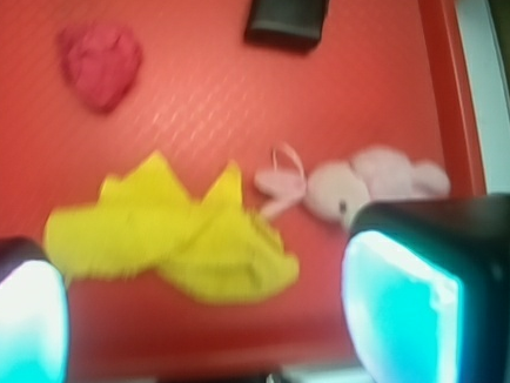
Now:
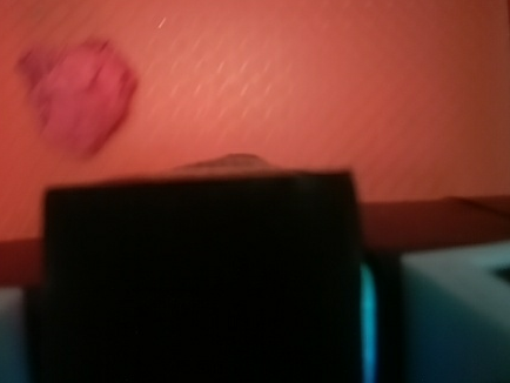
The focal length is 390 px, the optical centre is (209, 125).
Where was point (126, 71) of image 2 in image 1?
[136, 45]
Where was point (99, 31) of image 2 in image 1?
[113, 20]
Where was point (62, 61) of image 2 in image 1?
[94, 29]
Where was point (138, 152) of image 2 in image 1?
[144, 109]
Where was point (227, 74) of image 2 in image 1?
[211, 50]
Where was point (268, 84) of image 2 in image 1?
[242, 56]
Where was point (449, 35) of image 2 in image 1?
[375, 19]
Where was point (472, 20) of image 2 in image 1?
[392, 7]
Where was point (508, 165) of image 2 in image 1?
[432, 113]
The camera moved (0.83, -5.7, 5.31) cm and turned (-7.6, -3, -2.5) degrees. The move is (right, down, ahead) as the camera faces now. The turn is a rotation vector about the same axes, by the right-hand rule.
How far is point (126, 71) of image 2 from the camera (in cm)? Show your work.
Match in image 1: (136, 45)
Lens distortion: small
Without the rotation = (136, 45) rotated by (7.6, 3, 2.5) degrees = (159, -13)
Parallax in y = -13 - 71 = -84 px
Pixels from centre = -13 - 125 = -138 px
Depth = (focal length * move down - pixels from centre * move ahead) / parallax = (390 * (-5.7) - (-138) * 5.31) / (-84) = (-2223 - (-732.78)) / (-84) = -1490.22 / (-84) = 17.7 cm
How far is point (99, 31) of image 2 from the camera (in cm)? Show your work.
Match in image 1: (113, 20)
Lens distortion: small
Without the rotation = (113, 20) rotated by (7.6, 3, 2.5) degrees = (136, -40)
Parallax in y = -40 - 31 = -71 px
Pixels from centre = -40 - 125 = -165 px
Depth = (focal length * move down - pixels from centre * move ahead) / parallax = (390 * (-5.7) - (-165) * 5.31) / (-71) = (-2223 - (-876.15)) / (-71) = -1346.85 / (-71) = 19.0 cm
